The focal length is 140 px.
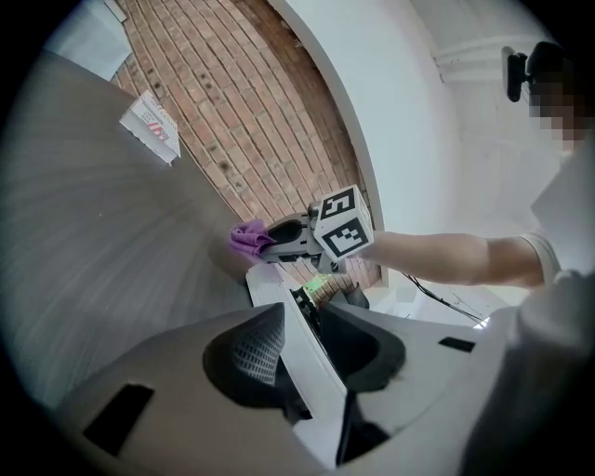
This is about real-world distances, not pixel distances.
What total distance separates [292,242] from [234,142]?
535 mm

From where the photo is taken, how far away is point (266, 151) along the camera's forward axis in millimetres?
546

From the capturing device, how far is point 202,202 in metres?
0.34

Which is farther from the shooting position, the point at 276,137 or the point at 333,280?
the point at 333,280

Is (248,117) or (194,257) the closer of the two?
(194,257)

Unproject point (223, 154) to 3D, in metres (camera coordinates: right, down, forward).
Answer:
(-0.315, -0.331, 0.489)

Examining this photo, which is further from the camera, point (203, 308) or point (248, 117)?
point (248, 117)

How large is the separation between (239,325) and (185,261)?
0.590ft

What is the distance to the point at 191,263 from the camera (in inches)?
7.23

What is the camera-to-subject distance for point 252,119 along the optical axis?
47.1cm

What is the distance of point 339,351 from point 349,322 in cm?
2.8

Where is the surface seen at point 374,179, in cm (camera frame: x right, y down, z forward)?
(38.8, -29.2, 66.1)

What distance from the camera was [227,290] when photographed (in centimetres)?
22.7

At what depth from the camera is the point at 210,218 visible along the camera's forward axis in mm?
341

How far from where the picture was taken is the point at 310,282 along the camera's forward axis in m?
0.71

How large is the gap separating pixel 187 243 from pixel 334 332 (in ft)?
0.82

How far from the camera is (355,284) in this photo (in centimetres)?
121.1

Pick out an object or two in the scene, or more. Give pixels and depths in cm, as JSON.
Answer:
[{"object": "cloth", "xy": [244, 236], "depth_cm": 21.4}]
